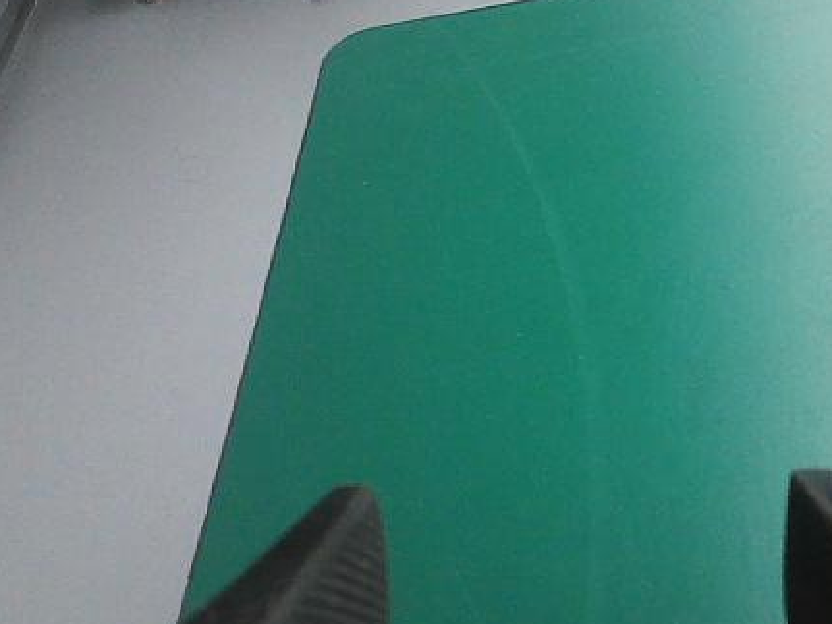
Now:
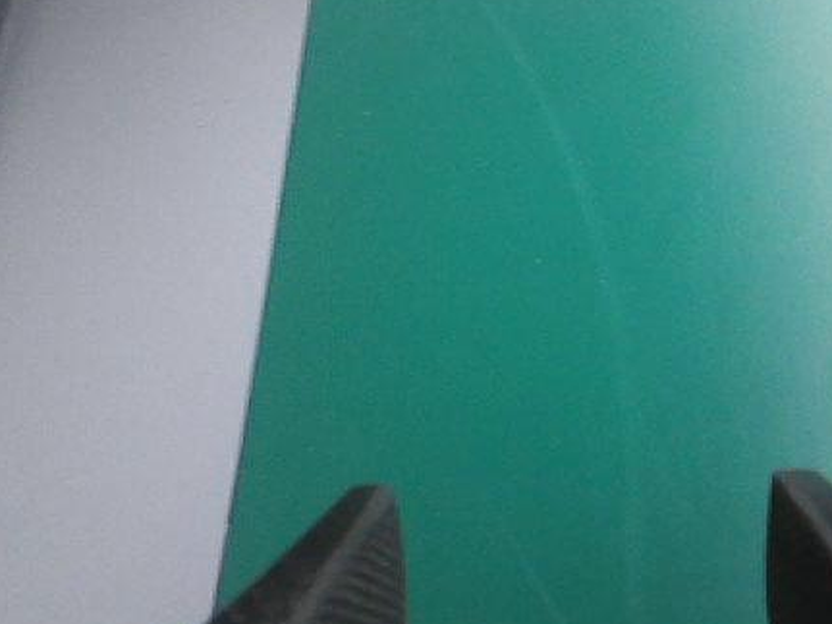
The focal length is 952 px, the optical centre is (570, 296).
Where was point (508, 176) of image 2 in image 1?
[496, 250]
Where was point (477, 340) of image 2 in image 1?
[454, 406]
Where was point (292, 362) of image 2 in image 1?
[270, 415]
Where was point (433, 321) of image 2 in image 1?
[412, 384]
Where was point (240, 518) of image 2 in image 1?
[204, 568]
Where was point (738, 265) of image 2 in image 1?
[710, 349]
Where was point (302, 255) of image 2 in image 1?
[289, 312]
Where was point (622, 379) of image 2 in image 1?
[592, 452]
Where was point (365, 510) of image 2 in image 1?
on the gripper
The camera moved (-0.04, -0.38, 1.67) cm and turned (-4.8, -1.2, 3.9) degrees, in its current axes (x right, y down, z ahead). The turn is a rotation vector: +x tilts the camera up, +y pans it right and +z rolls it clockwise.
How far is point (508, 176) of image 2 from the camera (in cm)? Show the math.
Same point in image 1: (496, 250)
Lens distortion: small
Corrected for the turn = (496, 250) rotated by (4.8, 1.2, -3.9) degrees = (510, 174)
Shift in x = 510 − 508 = 2 px, too small to triangulate
Depth ≈ 51.2 cm
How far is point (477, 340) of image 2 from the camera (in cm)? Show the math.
Same point in image 1: (454, 406)
Lens distortion: small
Corrected for the turn = (454, 406) rotated by (4.8, 1.2, -3.9) degrees = (480, 333)
Shift in y = 333 − 340 = -7 px, too small to triangulate
Depth ≈ 46.5 cm
